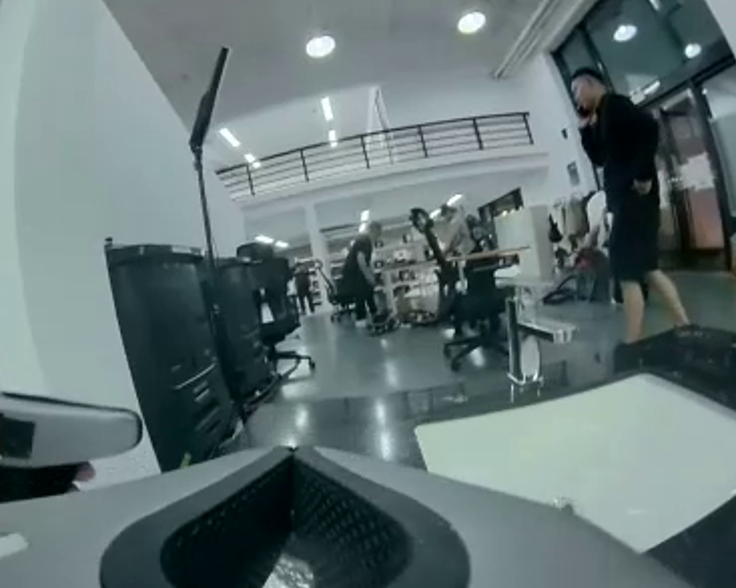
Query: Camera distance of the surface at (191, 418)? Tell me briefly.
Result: The camera is separated from the surface at (191, 418) by 3.1 feet.
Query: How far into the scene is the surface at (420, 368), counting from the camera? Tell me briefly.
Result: The z-distance from the camera to the surface at (420, 368) is 7.5 feet.
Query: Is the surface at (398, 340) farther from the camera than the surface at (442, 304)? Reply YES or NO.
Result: YES
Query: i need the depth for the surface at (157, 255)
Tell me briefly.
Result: The surface at (157, 255) is at a depth of 3.0 feet.
